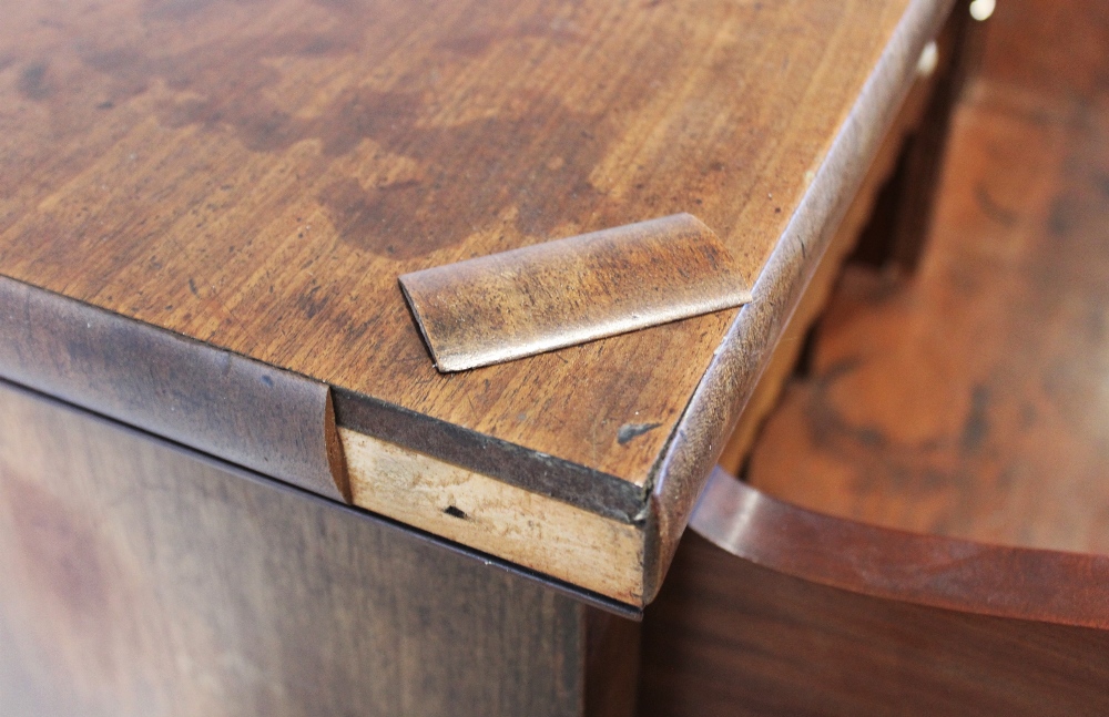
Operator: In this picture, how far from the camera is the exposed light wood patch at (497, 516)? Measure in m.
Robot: Around 0.341 m
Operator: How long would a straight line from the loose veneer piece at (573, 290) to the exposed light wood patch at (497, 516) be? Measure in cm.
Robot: Around 5.2 cm
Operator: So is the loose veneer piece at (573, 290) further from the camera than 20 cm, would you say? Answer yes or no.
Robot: Yes
